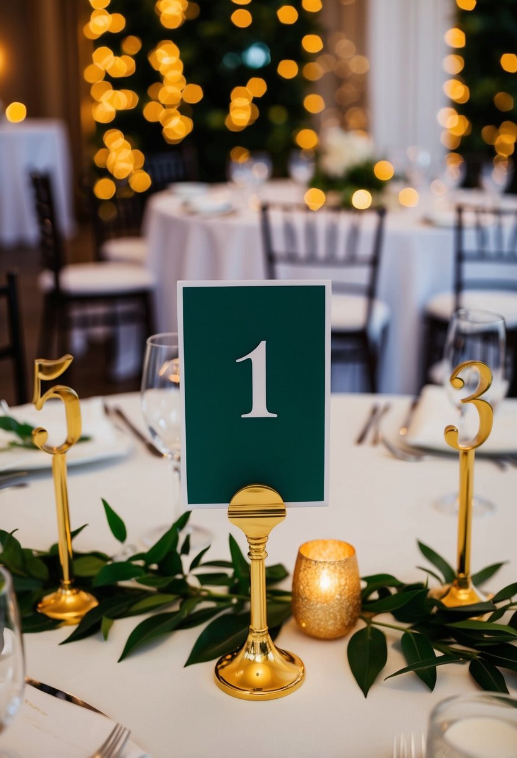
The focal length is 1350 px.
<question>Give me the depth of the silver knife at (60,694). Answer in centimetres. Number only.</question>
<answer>97.9</answer>
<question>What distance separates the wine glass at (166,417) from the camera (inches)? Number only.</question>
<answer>49.4</answer>
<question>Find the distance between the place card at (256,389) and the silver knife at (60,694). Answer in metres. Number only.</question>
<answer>0.263</answer>
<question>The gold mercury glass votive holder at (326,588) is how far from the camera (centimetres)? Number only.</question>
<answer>104.8</answer>
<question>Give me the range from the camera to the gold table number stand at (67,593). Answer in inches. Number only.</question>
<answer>43.5</answer>
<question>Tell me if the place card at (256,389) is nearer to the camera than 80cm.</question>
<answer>No.</answer>
